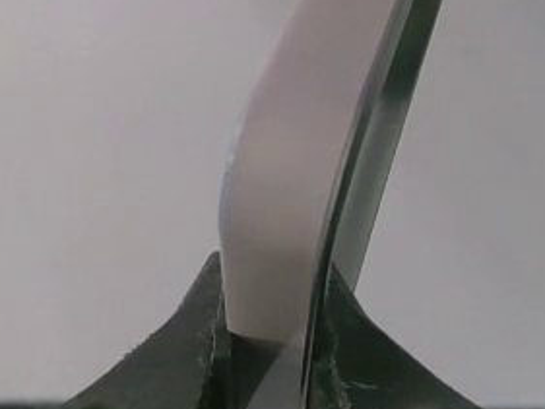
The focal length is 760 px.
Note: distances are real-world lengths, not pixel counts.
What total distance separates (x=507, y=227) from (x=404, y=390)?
0.555m

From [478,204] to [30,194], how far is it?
1.194 ft

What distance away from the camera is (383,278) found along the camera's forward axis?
62.4 centimetres

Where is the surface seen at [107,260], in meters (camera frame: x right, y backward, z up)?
(-0.136, -0.632, -0.046)

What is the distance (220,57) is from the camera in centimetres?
59.4

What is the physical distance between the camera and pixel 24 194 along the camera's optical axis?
2.046 feet

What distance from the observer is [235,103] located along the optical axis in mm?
601

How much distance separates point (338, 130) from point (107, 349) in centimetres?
60.3

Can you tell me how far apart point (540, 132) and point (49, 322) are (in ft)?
1.417

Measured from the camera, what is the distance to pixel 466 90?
0.589 m

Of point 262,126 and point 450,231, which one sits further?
point 450,231

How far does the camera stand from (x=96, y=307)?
25.23 inches

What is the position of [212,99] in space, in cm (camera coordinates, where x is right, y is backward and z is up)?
(-4.8, -60.1, 8.3)

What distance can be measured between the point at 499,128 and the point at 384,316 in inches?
7.05

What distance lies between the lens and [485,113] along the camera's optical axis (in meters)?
0.591

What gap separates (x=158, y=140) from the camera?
0.609 m

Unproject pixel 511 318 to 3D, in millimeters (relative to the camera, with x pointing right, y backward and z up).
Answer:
(197, -624, -94)

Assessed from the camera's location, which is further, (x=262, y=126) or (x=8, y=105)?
(x=8, y=105)

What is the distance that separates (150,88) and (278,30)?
0.365 feet

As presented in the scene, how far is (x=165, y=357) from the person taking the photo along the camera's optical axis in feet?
0.307

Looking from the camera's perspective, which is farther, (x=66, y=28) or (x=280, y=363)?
(x=66, y=28)
